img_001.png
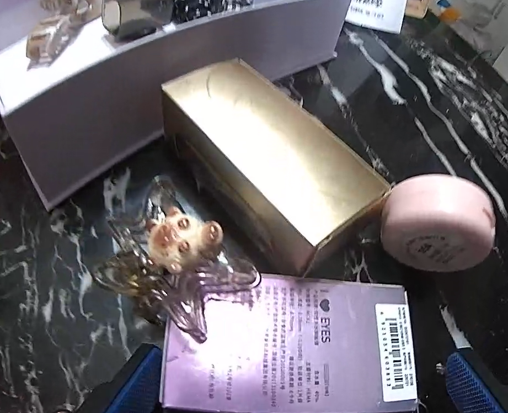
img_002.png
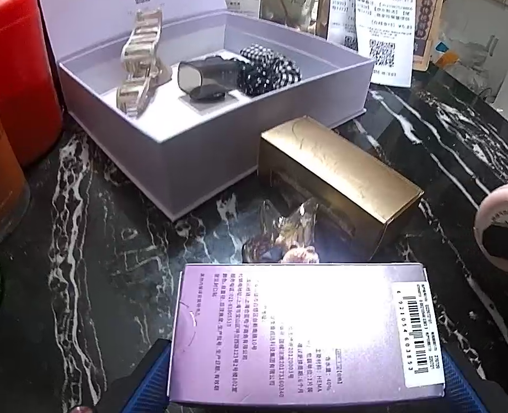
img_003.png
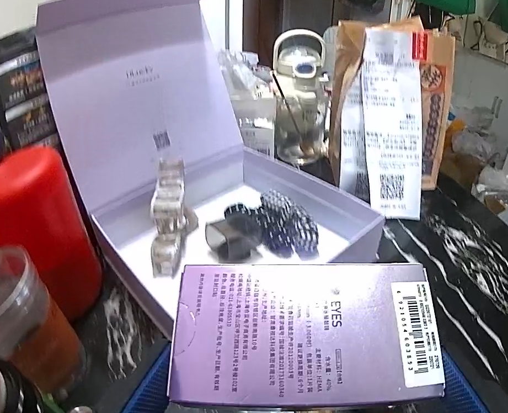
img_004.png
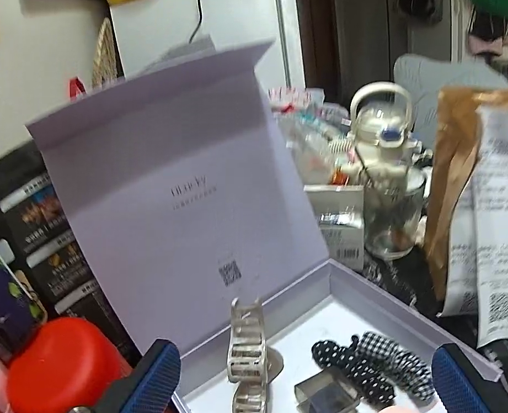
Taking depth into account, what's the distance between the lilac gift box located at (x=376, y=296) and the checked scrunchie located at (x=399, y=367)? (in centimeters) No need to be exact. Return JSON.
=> {"result_cm": 8}
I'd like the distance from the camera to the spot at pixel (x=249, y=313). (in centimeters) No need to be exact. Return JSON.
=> {"result_cm": 30}
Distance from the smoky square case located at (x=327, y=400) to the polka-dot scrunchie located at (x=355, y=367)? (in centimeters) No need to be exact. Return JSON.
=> {"result_cm": 5}
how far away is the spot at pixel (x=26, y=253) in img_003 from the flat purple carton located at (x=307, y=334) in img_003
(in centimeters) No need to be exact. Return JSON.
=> {"result_cm": 22}
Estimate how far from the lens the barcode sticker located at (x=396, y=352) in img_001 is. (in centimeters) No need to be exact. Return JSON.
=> {"result_cm": 11}
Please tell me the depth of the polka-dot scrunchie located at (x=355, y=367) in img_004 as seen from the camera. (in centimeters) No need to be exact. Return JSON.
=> {"result_cm": 28}
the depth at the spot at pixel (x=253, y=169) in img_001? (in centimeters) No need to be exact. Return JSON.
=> {"result_cm": 12}
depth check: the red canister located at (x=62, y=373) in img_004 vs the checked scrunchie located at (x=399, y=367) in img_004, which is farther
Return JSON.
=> {"result": "checked scrunchie"}
